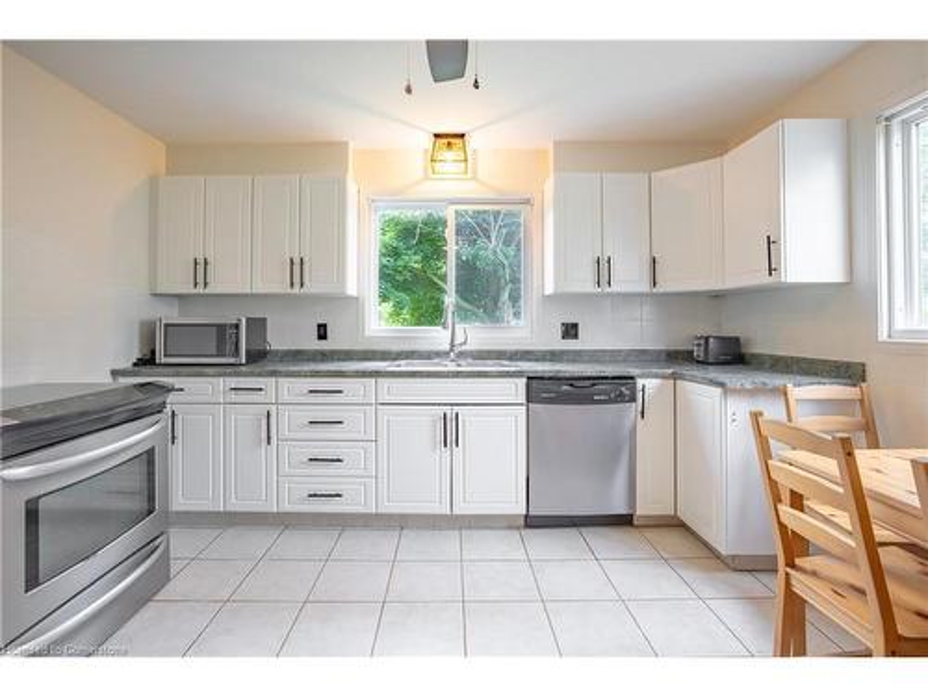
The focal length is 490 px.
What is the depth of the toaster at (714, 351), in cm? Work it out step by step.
Opposite edges: (692, 349), (742, 349)
Actual span ~ 30.2 cm
Apparent span = 742 - 692 = 50 px
Depth = focal length * actual span / apparent span = 490 * 30.2 / 50 = 296.0 cm
